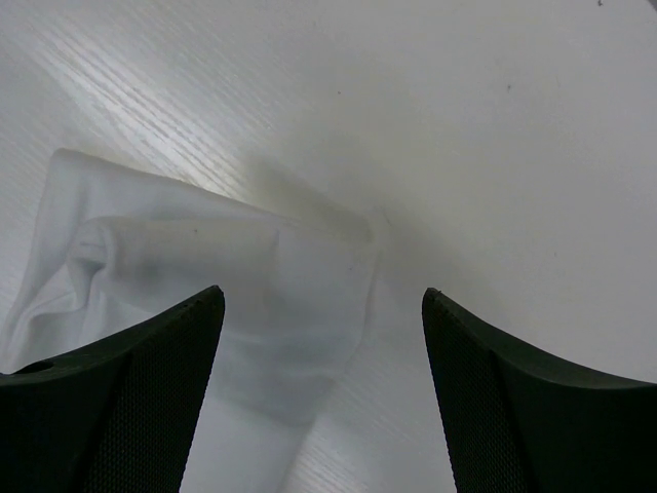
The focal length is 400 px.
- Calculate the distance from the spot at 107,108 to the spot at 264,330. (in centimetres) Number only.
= 15
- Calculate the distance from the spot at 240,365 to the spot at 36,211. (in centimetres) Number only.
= 14
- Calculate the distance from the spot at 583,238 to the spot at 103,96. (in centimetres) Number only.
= 30
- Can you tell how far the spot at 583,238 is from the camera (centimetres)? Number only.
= 27
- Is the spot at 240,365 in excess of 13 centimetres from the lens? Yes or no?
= Yes
